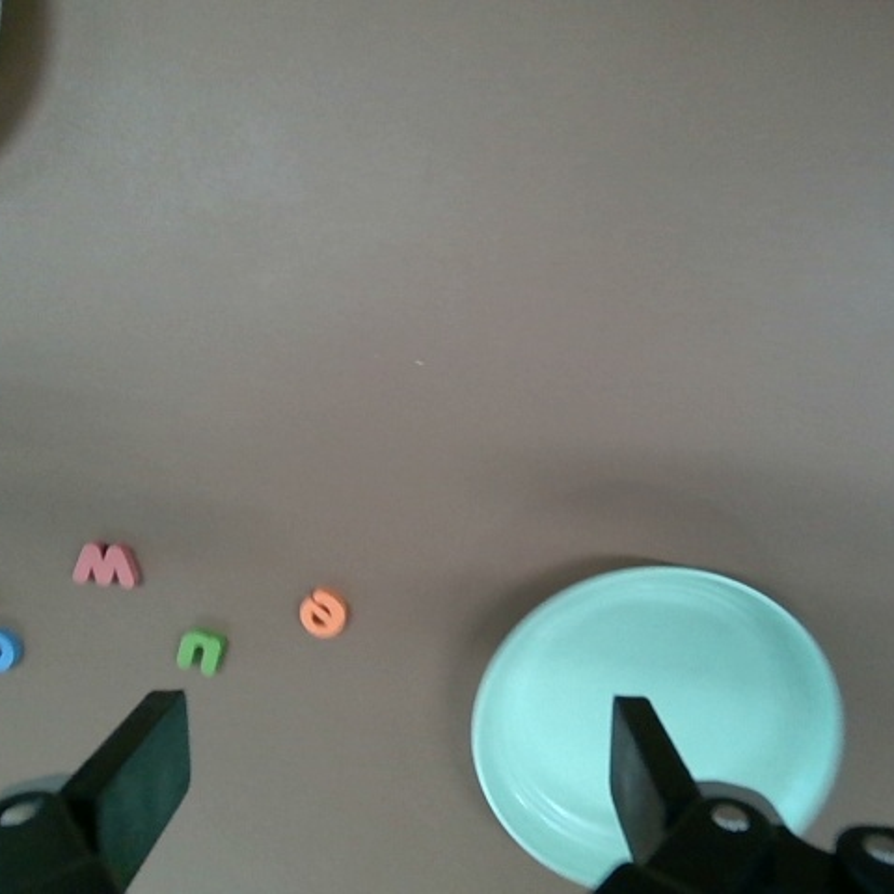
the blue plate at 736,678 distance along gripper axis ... 23 cm
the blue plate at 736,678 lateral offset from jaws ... Right by 17 cm
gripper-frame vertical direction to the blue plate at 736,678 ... Down
